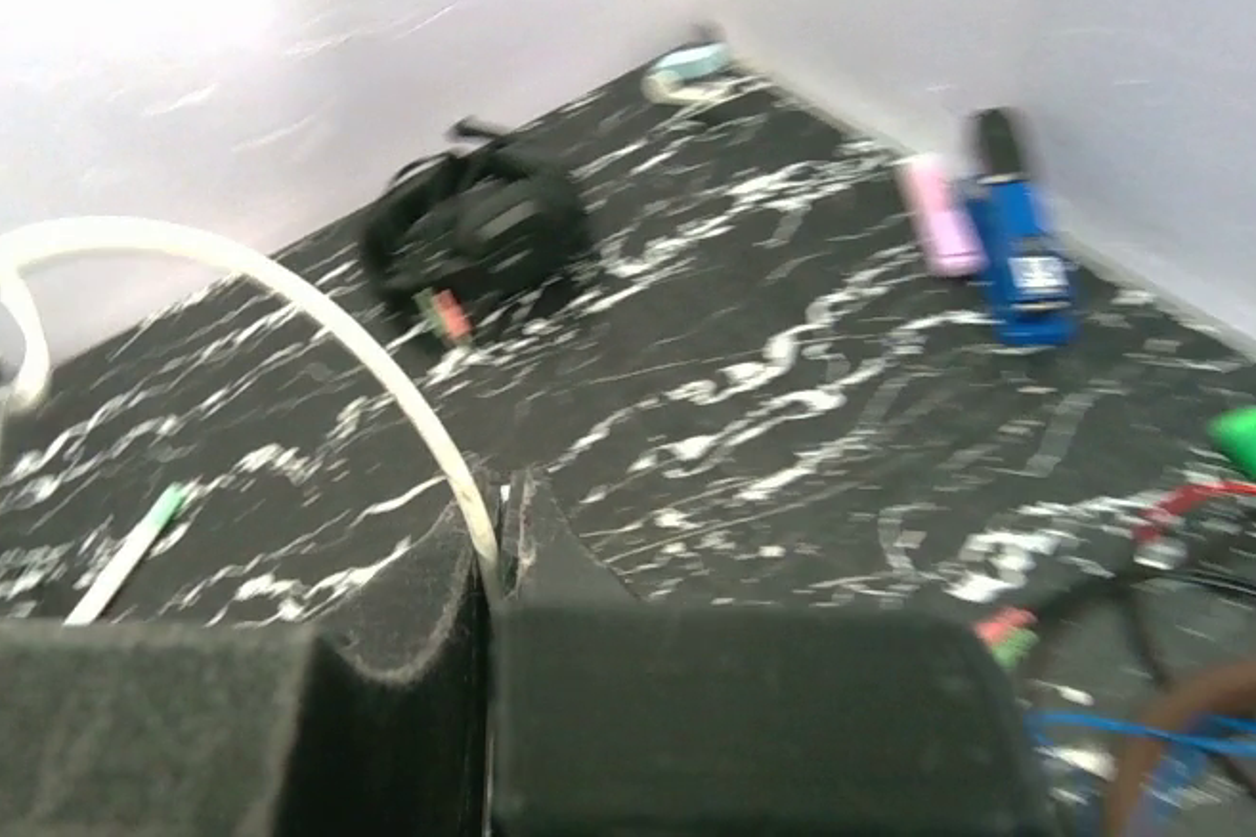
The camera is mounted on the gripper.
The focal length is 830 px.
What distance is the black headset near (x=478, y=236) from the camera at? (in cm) About 56.6 cm.
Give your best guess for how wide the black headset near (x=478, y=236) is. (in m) About 0.173 m.
